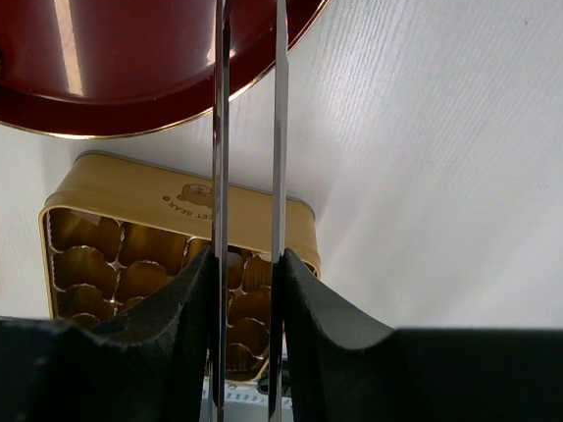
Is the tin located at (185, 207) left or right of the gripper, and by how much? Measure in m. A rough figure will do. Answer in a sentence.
The lateral offset of the tin located at (185, 207) from the gripper fingertips is 0.04 metres to the left.
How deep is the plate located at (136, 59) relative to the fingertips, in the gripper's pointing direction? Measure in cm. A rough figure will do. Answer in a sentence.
Only counting the approach direction, the plate located at (136, 59) is forward of the fingertip plane by 12 centimetres.
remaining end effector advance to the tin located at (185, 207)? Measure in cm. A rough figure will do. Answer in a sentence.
Along the gripper's pointing direction, the tin located at (185, 207) lies ahead of the fingertips by 7 centimetres.
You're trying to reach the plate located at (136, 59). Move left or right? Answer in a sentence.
Horizontally, the plate located at (136, 59) is offset from the gripper to the left.
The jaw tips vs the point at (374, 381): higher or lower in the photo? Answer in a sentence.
The jaw tips are higher in the photo.
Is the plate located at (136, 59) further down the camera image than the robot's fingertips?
No.
